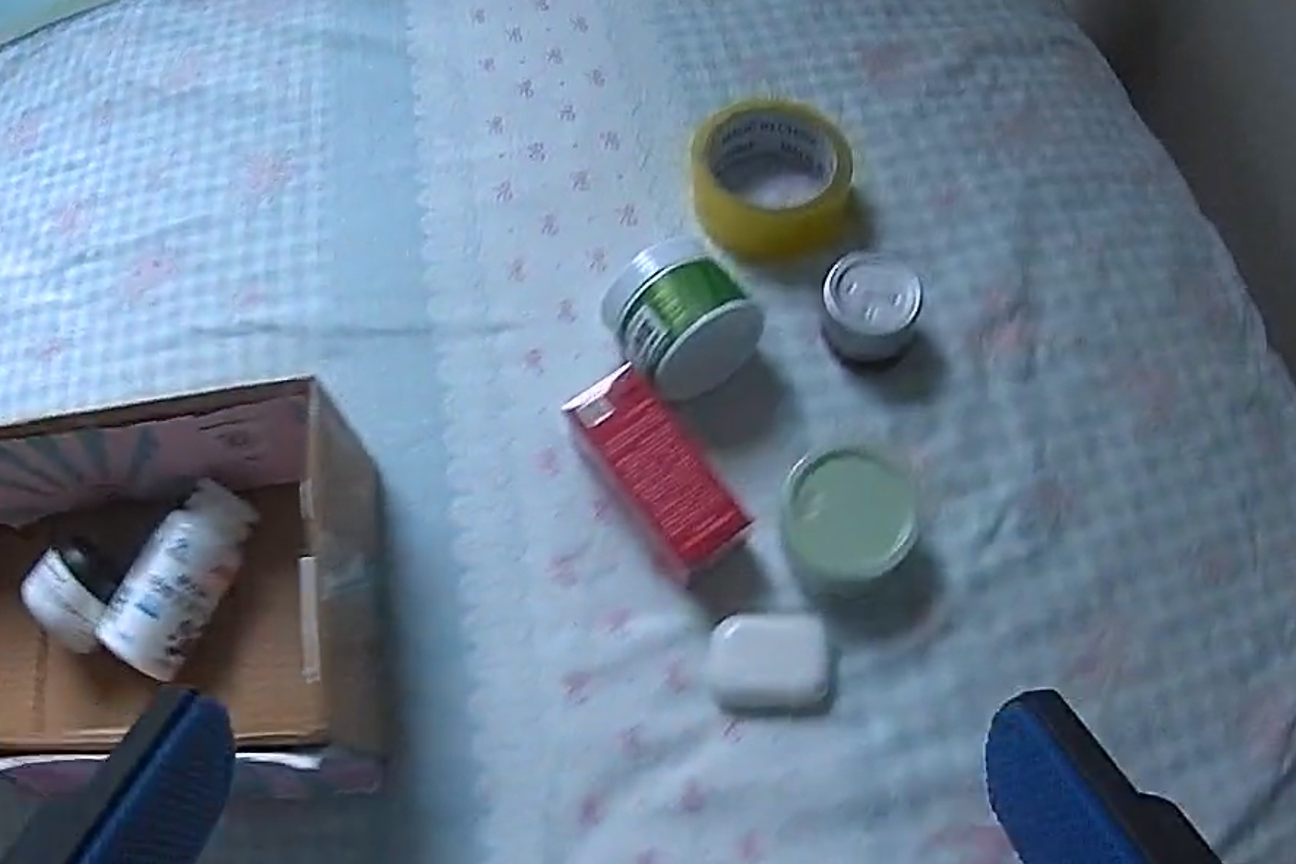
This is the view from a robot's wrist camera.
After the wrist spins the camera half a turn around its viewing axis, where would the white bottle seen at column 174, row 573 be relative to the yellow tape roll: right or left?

Right.

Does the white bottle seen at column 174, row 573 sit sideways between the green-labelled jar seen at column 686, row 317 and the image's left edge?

Yes.

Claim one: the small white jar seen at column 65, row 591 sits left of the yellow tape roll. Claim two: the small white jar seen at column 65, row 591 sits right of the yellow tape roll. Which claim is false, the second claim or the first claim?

The second claim.

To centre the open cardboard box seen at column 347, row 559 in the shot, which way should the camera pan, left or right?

Left.

